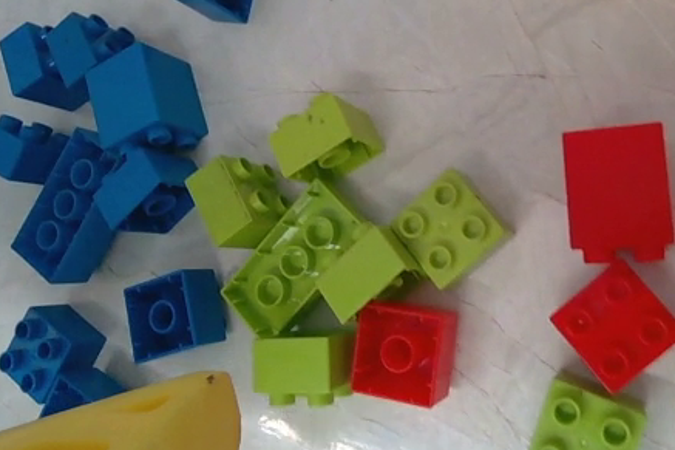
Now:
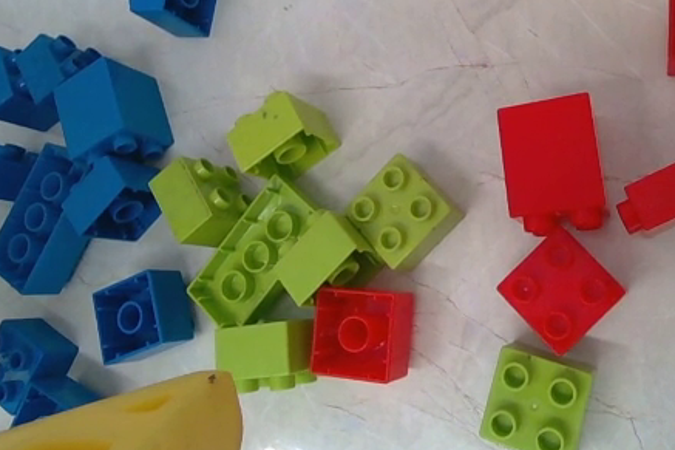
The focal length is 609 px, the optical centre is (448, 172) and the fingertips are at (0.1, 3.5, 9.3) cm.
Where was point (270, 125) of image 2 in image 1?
[316, 130]
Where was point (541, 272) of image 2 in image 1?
[598, 306]
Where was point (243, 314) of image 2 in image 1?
[279, 321]
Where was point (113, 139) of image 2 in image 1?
[148, 131]
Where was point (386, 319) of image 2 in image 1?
[433, 342]
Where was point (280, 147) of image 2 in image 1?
[325, 153]
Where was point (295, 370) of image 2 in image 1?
[335, 387]
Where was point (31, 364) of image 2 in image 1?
[59, 354]
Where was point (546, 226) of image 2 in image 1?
[605, 257]
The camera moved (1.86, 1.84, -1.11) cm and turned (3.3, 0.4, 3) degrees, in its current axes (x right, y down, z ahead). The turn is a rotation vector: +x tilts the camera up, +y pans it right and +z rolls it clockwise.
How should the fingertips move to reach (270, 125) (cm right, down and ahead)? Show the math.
In image 1: (316, 130)
Lens distortion: small
Corrected for the turn = (316, 130) rotated by (-3.3, -0.4, -3) degrees = (311, 172)
Disparity in y = 172 − 125 = 47 px
Pixels from centre = 172 − 172 = 0 px
Depth = (focal length × move down − pixels from centre × move ahead) ÷ disparity = (609 × 1.84 − 0 × (-1.11)) ÷ 47 = (1120.56 − 0) ÷ 47 = 1120.56 ÷ 47 = 23.8 cm
Right of the camera = (x − centre x) × depth ÷ focal length = (270 − 448) × 23.8 ÷ 609 = -7.0 cm
Down from the camera = (y − centre y) × depth ÷ focal length = (125 − 172) × 23.8 ÷ 609 = -1.8 cm
From the fingertips = (right, down, depth) − fingertips = (-7.0, -1.8, 23.8) − (0.1, 3.5, 9.3) = (-7.1, -5.3, 14.5) cm
Between the fingers? no
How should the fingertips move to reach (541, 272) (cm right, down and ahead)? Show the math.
In image 1: (598, 306)
Lens distortion: small
Corrected for the turn = (598, 306) rotated by (-3.3, -0.4, -3) degrees = (603, 335)
Disparity in y = 335 − 272 = 63 px
Pixels from centre = 335 − 172 = 163 px
Depth = (focal length × move down − pixels from centre × move ahead) ÷ disparity = (609 × 1.84 − 163 × (-1.11)) ÷ 63 = (1120.56 − (-180.93)) ÷ 63 = 1301.49 ÷ 63 = 20.7 cm
Right of the camera = (x − centre x) × depth ÷ focal length = (541 − 448) × 20.7 ÷ 609 = 3.2 cm
Down from the camera = (y − centre y) × depth ÷ focal length = (272 − 172) × 20.7 ÷ 609 = 3.4 cm
From the fingertips = (right, down, depth) − fingertips = (3.2, 3.4, 20.7) − (0.1, 3.5, 9.3) = (3.1, -0.1, 11.4) cm
Between the fingers? no
